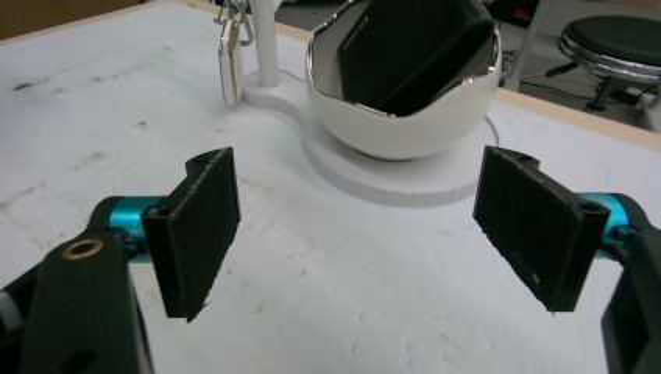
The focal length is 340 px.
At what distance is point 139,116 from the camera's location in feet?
1.057

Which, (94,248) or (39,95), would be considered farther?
(39,95)

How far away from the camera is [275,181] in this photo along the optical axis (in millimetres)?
259

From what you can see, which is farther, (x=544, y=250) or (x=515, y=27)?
(x=515, y=27)

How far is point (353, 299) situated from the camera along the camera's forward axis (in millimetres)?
190

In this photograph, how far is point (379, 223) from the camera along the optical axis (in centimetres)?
23.0

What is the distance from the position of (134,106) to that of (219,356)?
0.272m

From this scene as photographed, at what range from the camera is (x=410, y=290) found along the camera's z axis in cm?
19.5

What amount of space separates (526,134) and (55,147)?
41.7 cm

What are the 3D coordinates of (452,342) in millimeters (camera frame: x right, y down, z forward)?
(63, 80, 174)

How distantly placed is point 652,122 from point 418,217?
1809 mm

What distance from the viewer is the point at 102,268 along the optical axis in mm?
60

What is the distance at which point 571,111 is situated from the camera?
15.16 inches

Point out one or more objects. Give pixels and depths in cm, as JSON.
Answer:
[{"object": "white rounded bowl", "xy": [406, 123], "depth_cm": 20.3}]

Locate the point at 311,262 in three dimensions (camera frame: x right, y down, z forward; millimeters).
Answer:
(-12, 46, 207)

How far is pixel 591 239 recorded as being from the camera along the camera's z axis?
0.237ft

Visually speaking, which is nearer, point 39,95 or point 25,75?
point 39,95

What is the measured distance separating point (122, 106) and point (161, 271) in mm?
325
